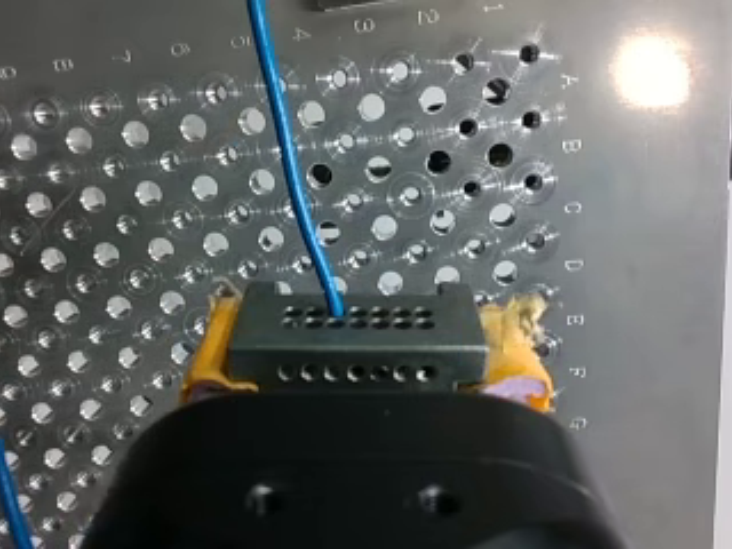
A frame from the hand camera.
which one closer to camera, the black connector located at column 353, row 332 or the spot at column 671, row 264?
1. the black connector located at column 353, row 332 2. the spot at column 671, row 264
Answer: 1
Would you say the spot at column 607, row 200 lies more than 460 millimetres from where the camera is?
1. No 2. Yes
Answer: 1
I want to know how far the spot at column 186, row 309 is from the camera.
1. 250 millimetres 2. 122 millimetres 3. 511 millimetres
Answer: 1
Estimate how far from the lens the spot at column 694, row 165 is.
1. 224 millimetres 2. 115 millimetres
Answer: 1
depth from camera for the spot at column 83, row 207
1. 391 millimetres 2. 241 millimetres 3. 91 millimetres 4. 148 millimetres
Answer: 2
